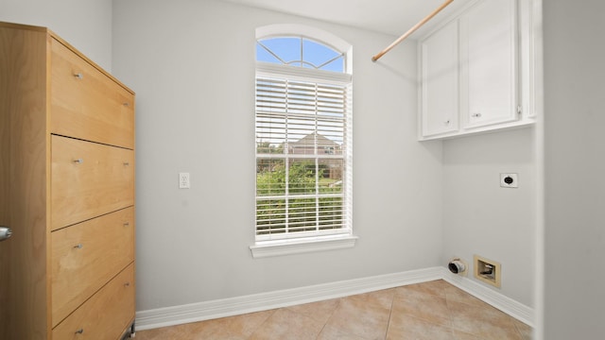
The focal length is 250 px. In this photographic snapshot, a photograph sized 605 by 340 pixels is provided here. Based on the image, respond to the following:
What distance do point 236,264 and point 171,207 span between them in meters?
0.67

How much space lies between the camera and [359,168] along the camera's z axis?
7.76 ft

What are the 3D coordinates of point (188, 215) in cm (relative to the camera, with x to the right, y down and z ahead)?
(-87, 35, 192)

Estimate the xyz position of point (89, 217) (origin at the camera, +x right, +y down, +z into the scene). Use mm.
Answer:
(-1020, 228, 1202)

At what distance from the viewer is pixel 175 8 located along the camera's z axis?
190cm

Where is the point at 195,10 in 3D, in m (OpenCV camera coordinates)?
(-0.83, -1.23, 1.93)

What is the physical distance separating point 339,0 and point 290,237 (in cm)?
200

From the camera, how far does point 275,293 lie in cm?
209

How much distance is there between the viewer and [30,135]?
93cm

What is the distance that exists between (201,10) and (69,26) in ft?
2.86

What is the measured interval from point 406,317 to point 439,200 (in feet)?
4.10

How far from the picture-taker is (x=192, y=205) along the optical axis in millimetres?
1923

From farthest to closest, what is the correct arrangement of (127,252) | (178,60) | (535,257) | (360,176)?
(360,176)
(178,60)
(127,252)
(535,257)

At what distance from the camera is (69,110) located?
1.06m

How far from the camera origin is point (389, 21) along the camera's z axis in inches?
89.2

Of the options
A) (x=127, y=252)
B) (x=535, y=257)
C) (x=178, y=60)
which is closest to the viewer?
(x=535, y=257)

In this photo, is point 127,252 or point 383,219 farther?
point 383,219

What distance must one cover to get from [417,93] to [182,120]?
221 centimetres

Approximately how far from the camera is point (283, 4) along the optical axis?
2.03m

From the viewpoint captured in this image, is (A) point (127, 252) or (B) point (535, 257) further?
(A) point (127, 252)

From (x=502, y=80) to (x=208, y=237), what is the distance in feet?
8.02

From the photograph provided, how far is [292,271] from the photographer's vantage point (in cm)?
216

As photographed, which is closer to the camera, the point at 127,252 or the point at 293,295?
the point at 127,252
